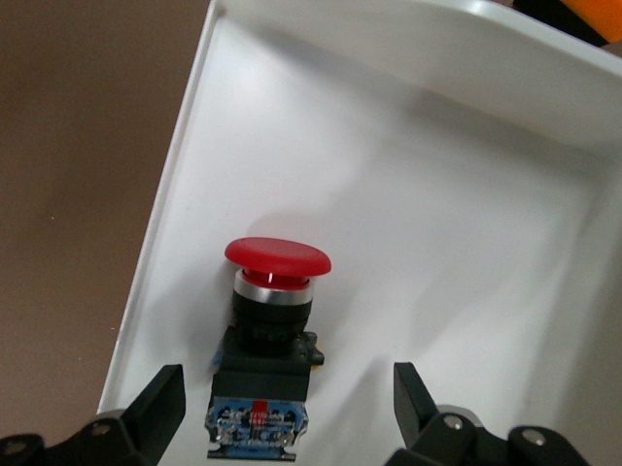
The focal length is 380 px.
- the spot at (111,273) observed depth: 29.5 cm
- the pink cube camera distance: can't see any pink cube
